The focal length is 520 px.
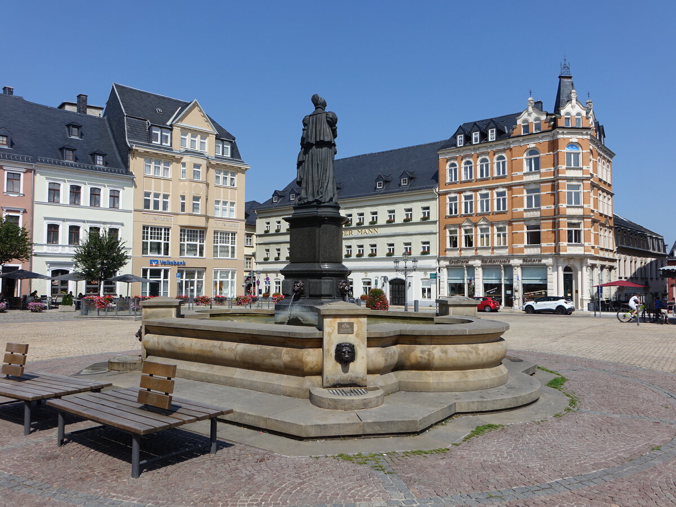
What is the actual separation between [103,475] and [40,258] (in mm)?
41182

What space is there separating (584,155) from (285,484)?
148 feet

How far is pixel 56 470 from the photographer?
5.07 metres

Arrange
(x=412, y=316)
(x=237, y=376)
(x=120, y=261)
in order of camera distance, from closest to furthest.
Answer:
(x=237, y=376)
(x=412, y=316)
(x=120, y=261)

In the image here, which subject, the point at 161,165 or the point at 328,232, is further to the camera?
the point at 161,165

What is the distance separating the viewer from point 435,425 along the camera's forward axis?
6566 millimetres

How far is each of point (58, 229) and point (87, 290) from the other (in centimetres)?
541

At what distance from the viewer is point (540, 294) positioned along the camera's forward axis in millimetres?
44281

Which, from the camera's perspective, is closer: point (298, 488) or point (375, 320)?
point (298, 488)

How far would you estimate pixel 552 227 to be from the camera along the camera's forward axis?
4412 centimetres

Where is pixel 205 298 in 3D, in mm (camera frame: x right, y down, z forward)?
(-8977, 3069, 35031)

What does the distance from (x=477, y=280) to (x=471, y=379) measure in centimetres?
4149

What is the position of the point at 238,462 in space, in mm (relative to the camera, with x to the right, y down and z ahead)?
(-1017, 2123, 5266)

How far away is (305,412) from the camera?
6.41 m

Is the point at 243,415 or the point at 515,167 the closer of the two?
the point at 243,415

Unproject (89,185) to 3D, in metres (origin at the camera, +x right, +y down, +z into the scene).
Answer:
(-20.72, -5.70, 43.12)

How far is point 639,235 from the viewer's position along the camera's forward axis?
2410 inches

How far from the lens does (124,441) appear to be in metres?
6.00

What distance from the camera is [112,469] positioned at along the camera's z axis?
16.8 feet

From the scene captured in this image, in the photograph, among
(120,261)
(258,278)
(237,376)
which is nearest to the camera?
(237,376)

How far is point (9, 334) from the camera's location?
19.5 metres

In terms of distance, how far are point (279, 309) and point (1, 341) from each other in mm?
11838

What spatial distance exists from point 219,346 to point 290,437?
2638 millimetres
